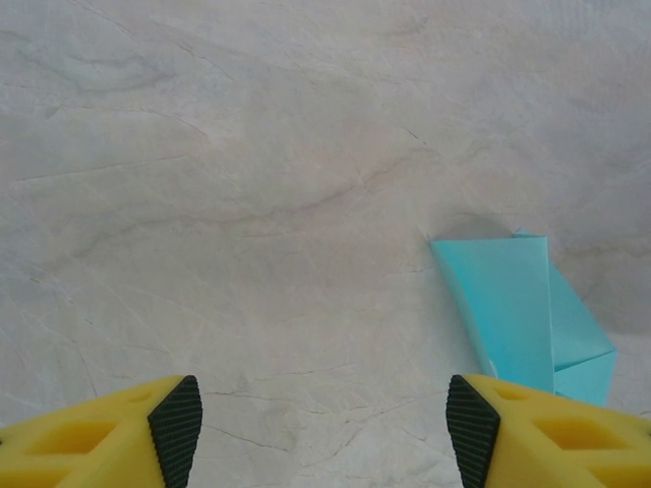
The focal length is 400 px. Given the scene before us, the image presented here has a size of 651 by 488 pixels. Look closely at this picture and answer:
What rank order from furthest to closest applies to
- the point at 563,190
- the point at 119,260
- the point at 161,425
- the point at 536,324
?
1. the point at 563,190
2. the point at 536,324
3. the point at 119,260
4. the point at 161,425

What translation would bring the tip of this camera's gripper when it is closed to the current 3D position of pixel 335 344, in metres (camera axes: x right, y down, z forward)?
(0.009, 0.027, 0.157)

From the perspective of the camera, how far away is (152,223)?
250 millimetres

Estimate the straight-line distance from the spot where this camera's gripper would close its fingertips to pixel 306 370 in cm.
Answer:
15.4

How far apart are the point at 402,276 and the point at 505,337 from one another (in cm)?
7.8

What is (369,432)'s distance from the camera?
237 millimetres

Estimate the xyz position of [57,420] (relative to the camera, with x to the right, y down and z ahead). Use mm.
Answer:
(-45, 30, 68)

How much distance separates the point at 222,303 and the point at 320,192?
0.10 meters

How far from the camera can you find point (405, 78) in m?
0.34

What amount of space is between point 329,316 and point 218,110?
0.551 feet

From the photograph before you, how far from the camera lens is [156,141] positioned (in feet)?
0.89

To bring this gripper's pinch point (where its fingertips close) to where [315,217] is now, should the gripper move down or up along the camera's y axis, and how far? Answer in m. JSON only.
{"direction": "up", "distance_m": 0.055}

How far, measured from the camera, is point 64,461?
57mm

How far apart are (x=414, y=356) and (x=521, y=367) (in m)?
0.07

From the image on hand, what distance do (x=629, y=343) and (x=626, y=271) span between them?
0.06 m

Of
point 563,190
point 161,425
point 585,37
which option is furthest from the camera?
point 585,37

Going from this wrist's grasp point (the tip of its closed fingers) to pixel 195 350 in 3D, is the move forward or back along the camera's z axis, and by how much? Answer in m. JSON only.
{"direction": "forward", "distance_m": 0.138}

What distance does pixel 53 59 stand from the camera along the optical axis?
27.4 centimetres

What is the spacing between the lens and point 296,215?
0.901 ft

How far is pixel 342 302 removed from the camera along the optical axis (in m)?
0.26

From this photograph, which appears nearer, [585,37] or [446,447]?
[446,447]

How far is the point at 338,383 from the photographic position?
0.24m

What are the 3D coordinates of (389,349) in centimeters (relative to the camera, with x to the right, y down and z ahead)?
(4.5, 6.7, 25.7)

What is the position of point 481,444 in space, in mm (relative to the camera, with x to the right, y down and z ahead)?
(31, 38, 76)

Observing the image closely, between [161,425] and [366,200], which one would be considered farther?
[366,200]

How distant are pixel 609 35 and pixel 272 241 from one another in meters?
0.45
